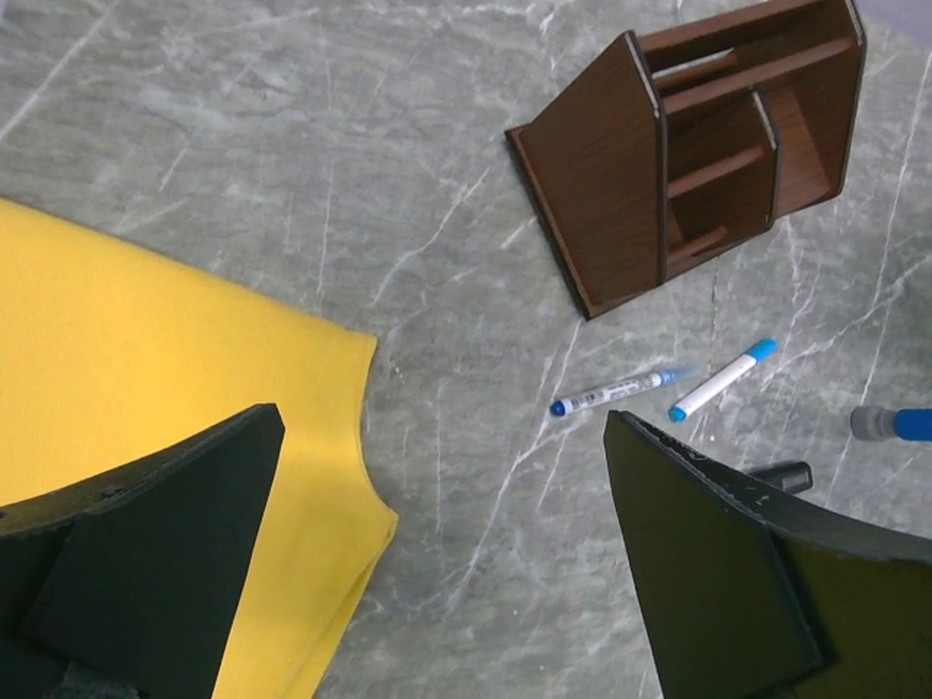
How far left or right of the fingertips is the brown organiser at (701, 131) in inches? Round it.

6 inches right

Does the white marker at (765, 348) appear on the right-hand side relative to the gripper? Return a boolean.

true

How far is the white marker at (765, 348) in front of your fingers, counting only the direction they point in inches? Round it.

9 inches

Would you say the yellow cloth at (131, 350) is less than 6.3 inches from the gripper's fingertips? Return a boolean.

false

At what distance from the camera does the brown organiser at (701, 131) appear in inches? Round it.

15 inches

